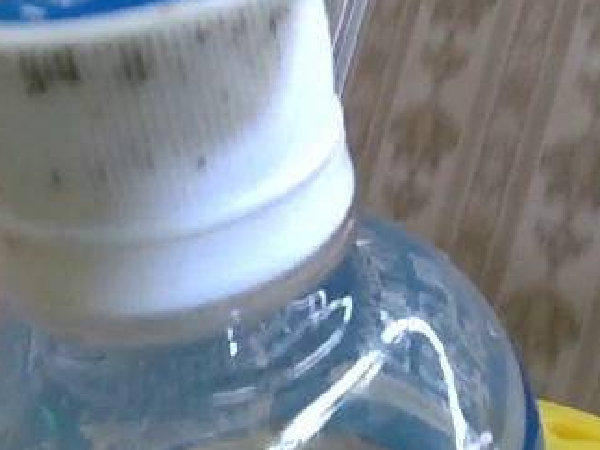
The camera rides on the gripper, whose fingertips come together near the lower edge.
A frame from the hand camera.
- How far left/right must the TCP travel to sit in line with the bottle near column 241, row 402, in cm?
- left by 0.1 cm
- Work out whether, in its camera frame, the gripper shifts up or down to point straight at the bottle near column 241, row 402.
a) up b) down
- a) up
